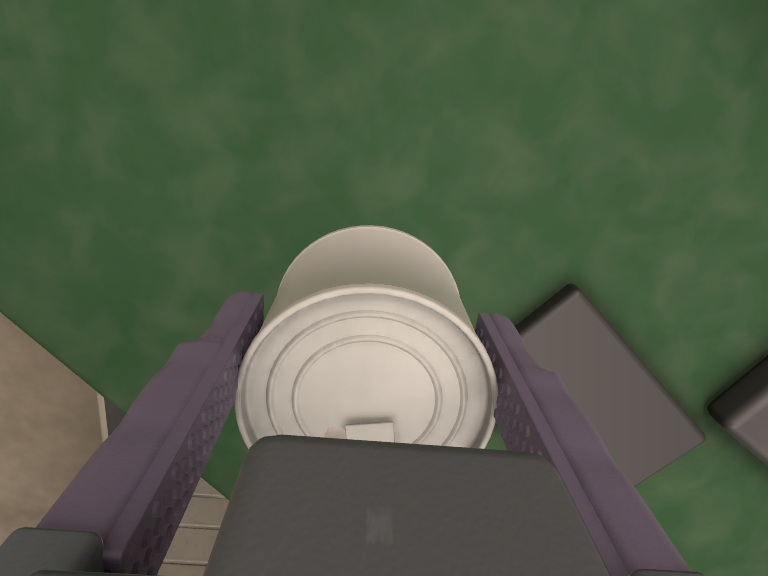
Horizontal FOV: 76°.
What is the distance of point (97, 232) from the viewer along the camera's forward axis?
1.338 feet

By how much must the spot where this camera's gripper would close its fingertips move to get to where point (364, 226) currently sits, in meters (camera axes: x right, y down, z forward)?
(-0.003, -0.035, 0.013)

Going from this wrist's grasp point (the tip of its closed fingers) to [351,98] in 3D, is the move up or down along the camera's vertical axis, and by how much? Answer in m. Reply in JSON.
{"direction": "up", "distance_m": 0.157}

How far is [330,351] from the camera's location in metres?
0.134

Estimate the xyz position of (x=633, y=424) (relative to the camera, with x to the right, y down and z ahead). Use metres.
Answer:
(0.236, 0.129, 0.464)

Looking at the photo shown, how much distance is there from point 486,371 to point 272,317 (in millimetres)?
61

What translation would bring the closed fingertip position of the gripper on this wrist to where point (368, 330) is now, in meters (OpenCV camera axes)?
(0.001, -0.001, -0.036)

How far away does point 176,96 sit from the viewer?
1.218 feet

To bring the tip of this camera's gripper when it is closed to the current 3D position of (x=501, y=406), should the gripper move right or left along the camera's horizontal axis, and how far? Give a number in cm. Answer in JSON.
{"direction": "right", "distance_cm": 3.7}

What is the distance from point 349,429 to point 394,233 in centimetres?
7.4

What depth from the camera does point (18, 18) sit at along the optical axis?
1.149 feet

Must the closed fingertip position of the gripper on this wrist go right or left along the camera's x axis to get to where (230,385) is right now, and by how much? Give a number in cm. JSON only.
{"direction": "left", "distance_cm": 3.5}

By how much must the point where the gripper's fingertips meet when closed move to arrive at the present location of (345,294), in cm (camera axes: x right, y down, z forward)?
(-0.5, -1.1, -4.4)

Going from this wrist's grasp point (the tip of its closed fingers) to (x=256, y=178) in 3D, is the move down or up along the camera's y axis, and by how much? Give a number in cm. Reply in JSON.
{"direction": "up", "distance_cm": 10.1}

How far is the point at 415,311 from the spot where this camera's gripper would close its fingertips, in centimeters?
4.1

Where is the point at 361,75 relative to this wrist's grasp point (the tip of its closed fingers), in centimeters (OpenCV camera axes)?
(-1.2, -17.3, 20.1)

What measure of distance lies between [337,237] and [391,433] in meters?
0.072

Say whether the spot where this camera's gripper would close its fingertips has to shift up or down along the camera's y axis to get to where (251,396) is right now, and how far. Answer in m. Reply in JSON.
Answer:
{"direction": "down", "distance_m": 0.018}

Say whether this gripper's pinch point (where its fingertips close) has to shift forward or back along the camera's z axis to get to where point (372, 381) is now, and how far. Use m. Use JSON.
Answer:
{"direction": "back", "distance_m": 0.030}

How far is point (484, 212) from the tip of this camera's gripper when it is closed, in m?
0.268
